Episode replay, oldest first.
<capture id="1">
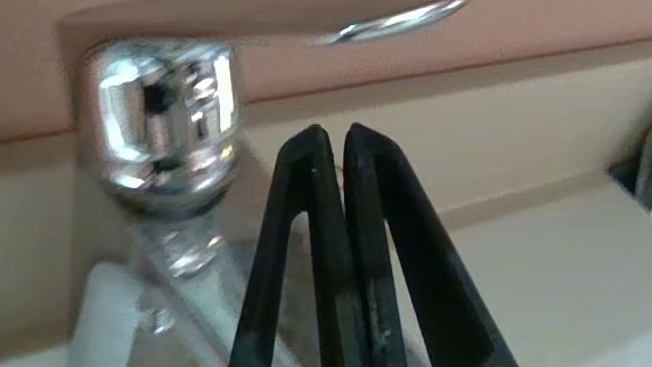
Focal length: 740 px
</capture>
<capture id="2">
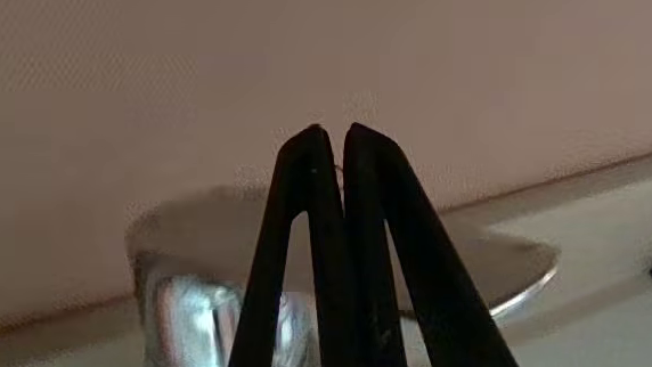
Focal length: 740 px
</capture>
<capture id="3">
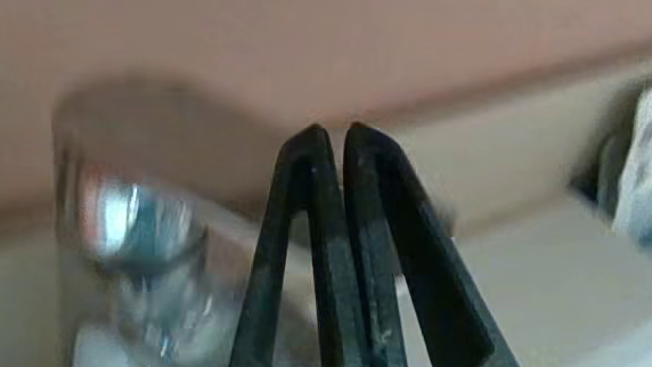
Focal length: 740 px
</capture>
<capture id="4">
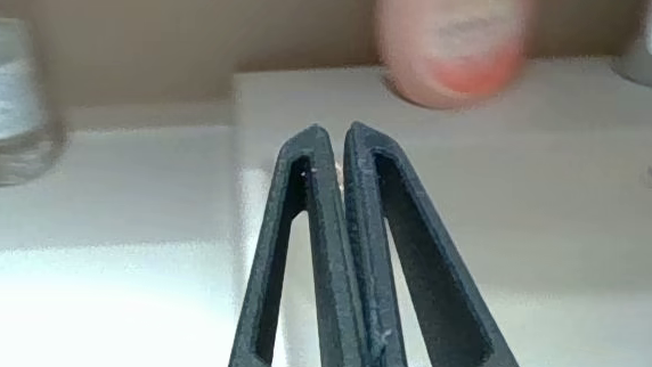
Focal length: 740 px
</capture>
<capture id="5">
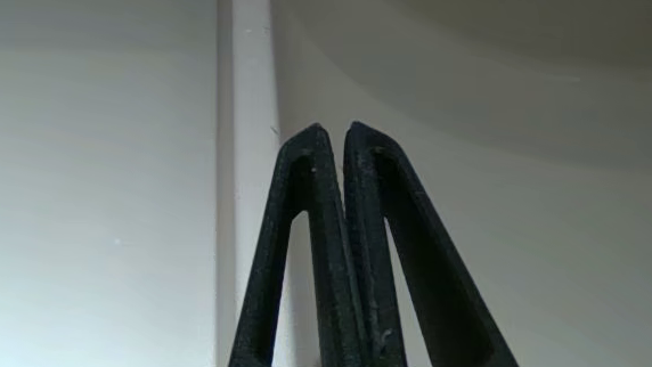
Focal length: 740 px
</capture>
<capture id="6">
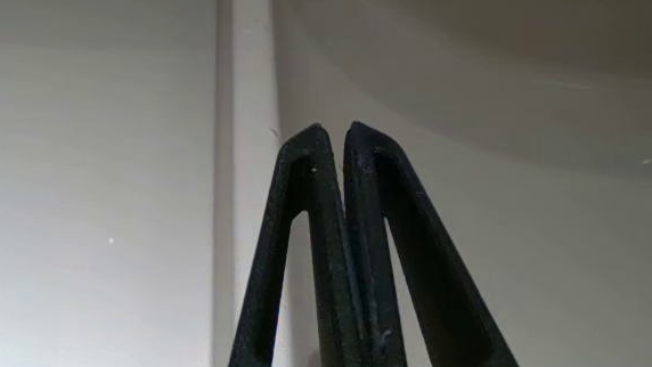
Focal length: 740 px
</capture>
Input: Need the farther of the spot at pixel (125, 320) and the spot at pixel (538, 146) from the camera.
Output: the spot at pixel (538, 146)
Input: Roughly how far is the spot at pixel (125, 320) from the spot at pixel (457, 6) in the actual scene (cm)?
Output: 28.2 centimetres
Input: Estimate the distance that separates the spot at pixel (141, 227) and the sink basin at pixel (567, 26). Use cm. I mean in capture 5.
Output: 30.0 centimetres
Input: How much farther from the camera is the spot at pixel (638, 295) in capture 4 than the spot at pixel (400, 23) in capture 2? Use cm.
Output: 29.5 centimetres
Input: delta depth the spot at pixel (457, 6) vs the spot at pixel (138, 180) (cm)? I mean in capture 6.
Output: 13.8 centimetres
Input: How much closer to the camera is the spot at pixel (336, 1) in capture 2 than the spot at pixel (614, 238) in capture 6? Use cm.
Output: 17.8 centimetres
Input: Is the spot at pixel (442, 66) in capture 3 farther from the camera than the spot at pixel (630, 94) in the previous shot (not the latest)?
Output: no
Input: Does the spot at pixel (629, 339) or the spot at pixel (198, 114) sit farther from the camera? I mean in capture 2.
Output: the spot at pixel (629, 339)
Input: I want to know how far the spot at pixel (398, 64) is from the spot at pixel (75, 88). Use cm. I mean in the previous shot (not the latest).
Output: 18.3 centimetres
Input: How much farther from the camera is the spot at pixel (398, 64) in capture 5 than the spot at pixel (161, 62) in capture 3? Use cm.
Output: 17.2 centimetres
